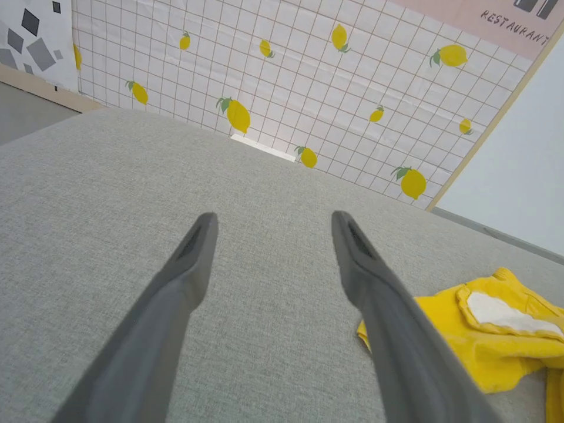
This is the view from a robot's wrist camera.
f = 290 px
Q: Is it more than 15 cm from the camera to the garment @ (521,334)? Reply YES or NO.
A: YES.
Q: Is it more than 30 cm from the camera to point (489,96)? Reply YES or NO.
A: YES.
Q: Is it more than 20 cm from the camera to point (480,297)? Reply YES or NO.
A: YES.
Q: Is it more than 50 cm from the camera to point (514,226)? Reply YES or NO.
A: YES.
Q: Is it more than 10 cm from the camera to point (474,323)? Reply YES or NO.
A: YES.
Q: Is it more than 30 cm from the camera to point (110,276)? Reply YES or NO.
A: NO.
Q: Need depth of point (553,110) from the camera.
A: 89.8 cm.
